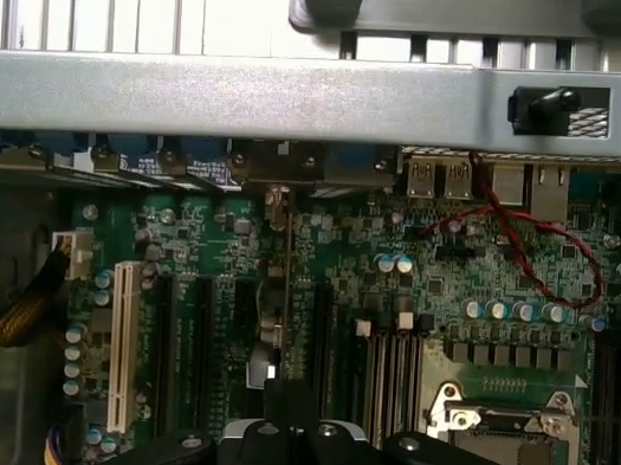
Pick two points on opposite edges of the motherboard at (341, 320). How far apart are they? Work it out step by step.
Actual size: about 27.7 cm
Opposite edges: (68, 306), (600, 335)
Size in pixels = sqrt((600 - 68)^2 + (335 - 306)^2) = 533 px
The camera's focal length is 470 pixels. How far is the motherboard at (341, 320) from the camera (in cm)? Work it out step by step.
Depth = focal length * actual size / size in pixels = 470 * 27.7 / 533 = 24.4 cm
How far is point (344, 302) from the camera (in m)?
0.24
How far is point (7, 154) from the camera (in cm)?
14.0
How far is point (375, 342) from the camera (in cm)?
23.3
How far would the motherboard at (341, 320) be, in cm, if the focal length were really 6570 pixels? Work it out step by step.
Depth = focal length * actual size / size in pixels = 6570 * 27.7 / 533 = 341.4 cm
